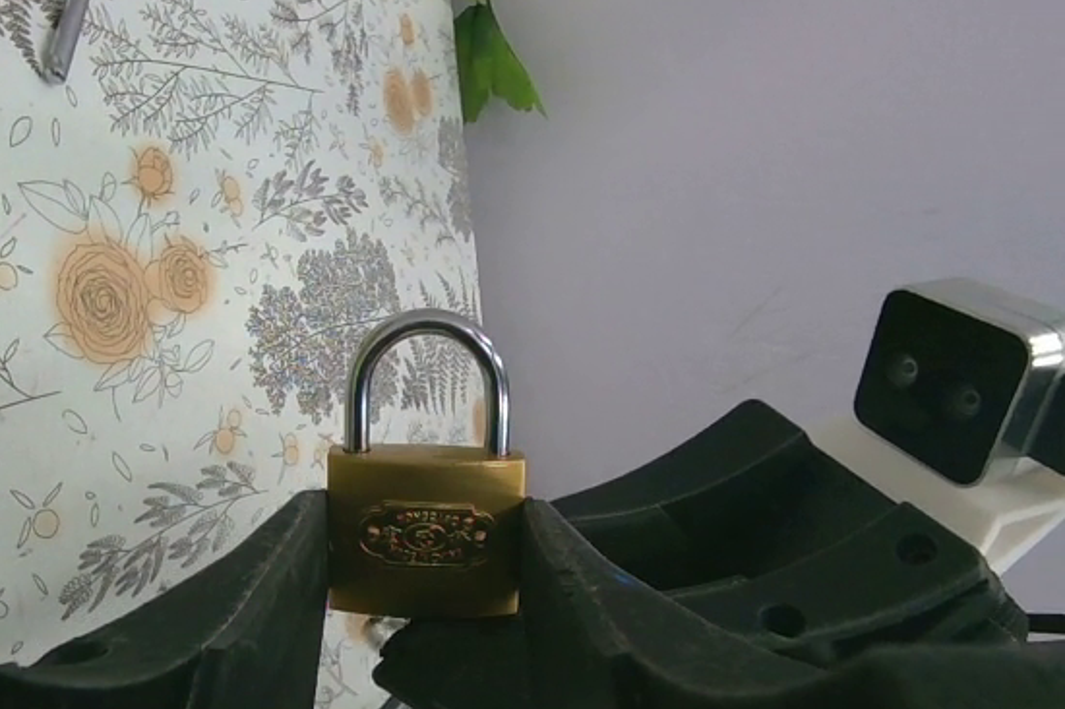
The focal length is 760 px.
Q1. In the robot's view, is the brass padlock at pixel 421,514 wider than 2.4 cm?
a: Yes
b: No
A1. a: Yes

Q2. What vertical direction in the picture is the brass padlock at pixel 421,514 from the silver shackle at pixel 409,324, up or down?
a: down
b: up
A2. a: down

